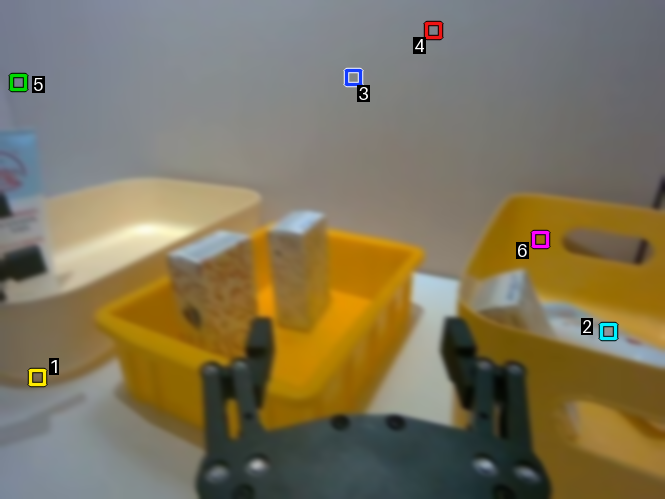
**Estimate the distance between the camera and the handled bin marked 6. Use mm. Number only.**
439

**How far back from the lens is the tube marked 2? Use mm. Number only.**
333

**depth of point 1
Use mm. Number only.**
318

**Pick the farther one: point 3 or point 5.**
point 5

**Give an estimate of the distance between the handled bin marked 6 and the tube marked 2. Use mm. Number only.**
132

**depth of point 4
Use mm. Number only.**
424

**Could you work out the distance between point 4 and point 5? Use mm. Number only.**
699

